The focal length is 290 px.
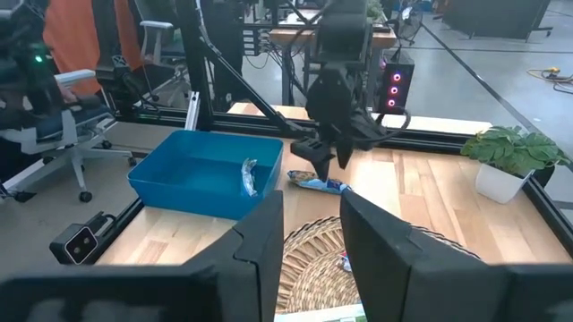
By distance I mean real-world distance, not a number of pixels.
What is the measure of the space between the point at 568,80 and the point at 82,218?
489.5 centimetres

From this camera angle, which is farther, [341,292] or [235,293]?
[341,292]

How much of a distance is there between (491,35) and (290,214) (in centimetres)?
578.4

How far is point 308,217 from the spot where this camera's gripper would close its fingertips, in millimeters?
416

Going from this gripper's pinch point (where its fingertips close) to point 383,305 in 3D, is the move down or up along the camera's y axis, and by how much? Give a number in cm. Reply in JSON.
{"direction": "down", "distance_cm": 1.9}

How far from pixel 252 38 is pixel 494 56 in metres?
4.038

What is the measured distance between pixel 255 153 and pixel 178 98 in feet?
8.666

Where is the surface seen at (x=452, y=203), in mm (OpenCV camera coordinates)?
(316, 84, 540)

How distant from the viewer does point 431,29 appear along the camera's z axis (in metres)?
5.198

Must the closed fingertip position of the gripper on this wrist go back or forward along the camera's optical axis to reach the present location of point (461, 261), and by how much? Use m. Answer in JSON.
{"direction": "back", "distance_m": 0.052}

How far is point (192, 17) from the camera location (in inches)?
24.52

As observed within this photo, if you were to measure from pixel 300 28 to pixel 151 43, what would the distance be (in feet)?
4.868

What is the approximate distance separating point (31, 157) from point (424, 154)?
2.325m

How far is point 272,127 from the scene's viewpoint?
0.755 metres

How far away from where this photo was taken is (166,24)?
2.346 meters

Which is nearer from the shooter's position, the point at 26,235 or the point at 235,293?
the point at 235,293

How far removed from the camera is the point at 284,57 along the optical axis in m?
1.918

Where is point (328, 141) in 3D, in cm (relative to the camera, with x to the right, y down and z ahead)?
(7.0, -2.8, 46.9)

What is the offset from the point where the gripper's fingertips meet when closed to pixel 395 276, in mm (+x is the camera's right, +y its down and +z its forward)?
(14, 8, -45)

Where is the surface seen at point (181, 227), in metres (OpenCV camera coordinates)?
(-0.180, 0.119, 0.498)

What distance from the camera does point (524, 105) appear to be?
2860 millimetres

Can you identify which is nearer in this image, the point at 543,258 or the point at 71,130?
the point at 543,258

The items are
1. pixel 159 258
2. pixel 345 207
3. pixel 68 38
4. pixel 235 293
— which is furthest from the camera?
pixel 68 38

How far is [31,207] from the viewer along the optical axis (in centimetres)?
168.0

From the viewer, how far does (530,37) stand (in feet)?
16.042

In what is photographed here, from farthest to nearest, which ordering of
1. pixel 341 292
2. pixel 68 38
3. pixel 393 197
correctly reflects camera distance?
pixel 68 38 > pixel 393 197 > pixel 341 292

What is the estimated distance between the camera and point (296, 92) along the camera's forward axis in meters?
2.465
